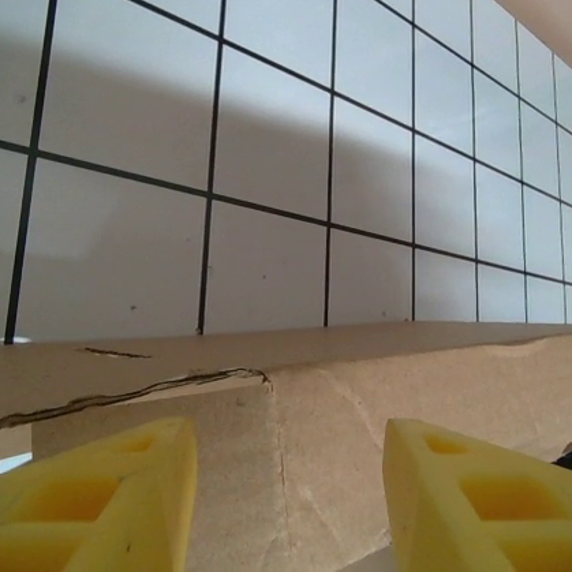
how far do the fingers have to go forward to get to the cardboard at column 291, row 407
Give it in cm. Just the number.
=> 3.0
